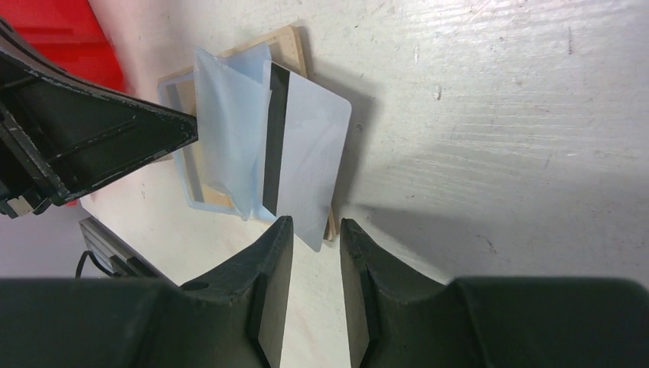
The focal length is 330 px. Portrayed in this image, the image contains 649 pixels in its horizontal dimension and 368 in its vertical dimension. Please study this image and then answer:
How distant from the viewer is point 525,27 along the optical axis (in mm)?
95

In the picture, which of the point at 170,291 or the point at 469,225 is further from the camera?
the point at 469,225

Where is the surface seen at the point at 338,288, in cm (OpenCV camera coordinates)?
(0.9, 5.9, 18.8)

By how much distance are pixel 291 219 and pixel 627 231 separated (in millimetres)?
110

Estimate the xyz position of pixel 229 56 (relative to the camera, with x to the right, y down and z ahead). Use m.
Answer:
(-0.050, -0.069, 0.180)

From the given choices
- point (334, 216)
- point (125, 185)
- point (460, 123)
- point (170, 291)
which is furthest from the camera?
point (125, 185)

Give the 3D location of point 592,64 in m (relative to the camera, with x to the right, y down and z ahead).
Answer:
(0.072, -0.032, 0.087)

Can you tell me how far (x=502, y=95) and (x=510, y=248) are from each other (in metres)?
0.053

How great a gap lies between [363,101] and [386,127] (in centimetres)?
1.5

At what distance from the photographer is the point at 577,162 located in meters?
0.096

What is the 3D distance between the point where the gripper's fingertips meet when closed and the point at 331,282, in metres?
0.057

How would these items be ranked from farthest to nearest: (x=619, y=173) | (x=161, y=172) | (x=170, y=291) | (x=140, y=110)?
(x=161, y=172) > (x=140, y=110) > (x=619, y=173) > (x=170, y=291)

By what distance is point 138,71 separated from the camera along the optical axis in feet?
0.910

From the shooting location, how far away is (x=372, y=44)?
0.129 metres

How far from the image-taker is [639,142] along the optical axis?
0.086 m

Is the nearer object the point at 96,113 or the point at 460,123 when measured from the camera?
the point at 460,123

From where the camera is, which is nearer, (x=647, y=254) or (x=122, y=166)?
(x=647, y=254)

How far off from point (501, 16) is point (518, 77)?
1.9 centimetres

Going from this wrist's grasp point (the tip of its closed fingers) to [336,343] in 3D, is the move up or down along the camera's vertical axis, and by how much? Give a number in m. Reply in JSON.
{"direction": "down", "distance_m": 0.081}

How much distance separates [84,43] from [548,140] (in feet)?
1.132

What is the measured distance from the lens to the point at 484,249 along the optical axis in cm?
12.3

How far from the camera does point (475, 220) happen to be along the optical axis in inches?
4.81

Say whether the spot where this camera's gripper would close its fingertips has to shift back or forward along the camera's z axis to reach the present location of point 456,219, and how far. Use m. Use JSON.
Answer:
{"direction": "back", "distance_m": 0.022}

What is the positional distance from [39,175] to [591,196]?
23.8cm

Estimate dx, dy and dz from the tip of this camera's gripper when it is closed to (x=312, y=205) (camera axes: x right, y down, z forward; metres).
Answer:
(-0.002, -0.007, 0.019)

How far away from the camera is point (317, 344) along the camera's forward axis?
0.725ft

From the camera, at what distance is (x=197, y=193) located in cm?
25.5
